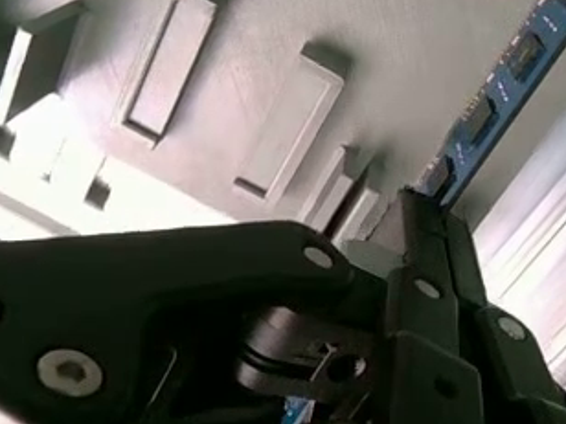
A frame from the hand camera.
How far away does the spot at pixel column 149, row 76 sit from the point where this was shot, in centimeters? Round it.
26 cm
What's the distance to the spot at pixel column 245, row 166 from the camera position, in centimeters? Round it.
27 cm
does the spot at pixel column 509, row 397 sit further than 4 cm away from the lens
yes
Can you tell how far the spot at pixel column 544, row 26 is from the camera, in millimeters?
157 mm
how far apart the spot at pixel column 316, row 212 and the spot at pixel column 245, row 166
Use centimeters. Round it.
3 cm
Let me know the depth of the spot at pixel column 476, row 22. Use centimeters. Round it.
25 cm
